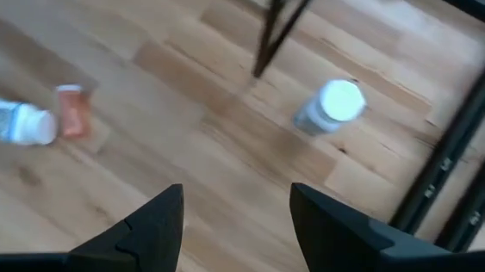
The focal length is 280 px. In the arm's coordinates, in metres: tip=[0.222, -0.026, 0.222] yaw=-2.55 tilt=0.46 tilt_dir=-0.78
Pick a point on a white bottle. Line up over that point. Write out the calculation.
White bottle: pixel (330, 108)
Spot straight below the gripper: (242, 178)
Offset right in the picture ≈ 0.082 m
Offset up in the picture ≈ 0.069 m
Picture right, in the arm's axes = (cos(yaw), sin(yaw)) = (cos(-2.55), sin(-2.55)) = (-0.830, -0.558)
Picture up, in the arm's axes = (-sin(yaw), cos(yaw)) = (0.558, -0.830)
Move = offset right × picture right + offset up × picture up = 0.082 × (-0.830, -0.558) + 0.069 × (0.558, -0.830) = (-0.030, -0.103) m
Target = tip + move = (0.222, -0.026) + (-0.030, -0.103) = (0.192, -0.129) m
Distance to move = √((-0.030)² + (-0.103)²) = 0.107 m
Lined up before moving (within 0.02 m)? 0.107 ≥ 0.02, so no
